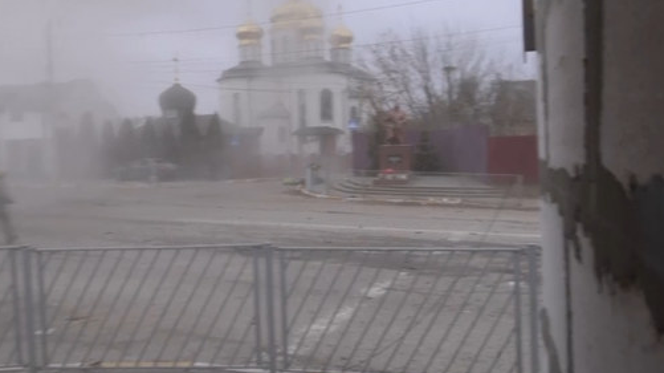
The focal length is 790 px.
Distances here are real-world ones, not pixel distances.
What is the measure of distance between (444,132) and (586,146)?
26.8 metres

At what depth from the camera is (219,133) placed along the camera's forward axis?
2289 centimetres

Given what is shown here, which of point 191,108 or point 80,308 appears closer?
point 80,308

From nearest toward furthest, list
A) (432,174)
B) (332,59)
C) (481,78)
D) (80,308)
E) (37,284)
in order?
(37,284)
(80,308)
(332,59)
(432,174)
(481,78)

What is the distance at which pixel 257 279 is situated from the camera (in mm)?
4847

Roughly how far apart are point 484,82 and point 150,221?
19.1 m

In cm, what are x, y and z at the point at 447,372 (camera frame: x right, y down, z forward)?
(69, 111, 473)

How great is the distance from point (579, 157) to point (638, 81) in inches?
14.2

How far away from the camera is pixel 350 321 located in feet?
18.0

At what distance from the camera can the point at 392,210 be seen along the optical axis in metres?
20.0

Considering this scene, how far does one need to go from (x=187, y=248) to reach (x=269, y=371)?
95 centimetres

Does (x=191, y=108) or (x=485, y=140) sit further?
(x=485, y=140)

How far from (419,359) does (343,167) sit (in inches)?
953

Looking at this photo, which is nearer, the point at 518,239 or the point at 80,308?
the point at 80,308

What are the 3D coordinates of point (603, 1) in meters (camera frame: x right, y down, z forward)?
(0.65, -0.44, 1.89)

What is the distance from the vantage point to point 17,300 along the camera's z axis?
504 centimetres

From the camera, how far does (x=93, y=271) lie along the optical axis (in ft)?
18.8

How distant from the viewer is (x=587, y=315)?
2.08 m

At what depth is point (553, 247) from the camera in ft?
8.17

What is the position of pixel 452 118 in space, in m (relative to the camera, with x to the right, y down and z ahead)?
(4.84, -2.71, 31.50)

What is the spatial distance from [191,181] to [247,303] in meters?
19.2

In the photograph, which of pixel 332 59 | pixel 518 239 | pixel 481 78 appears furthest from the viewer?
pixel 481 78

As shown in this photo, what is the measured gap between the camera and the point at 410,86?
3273cm
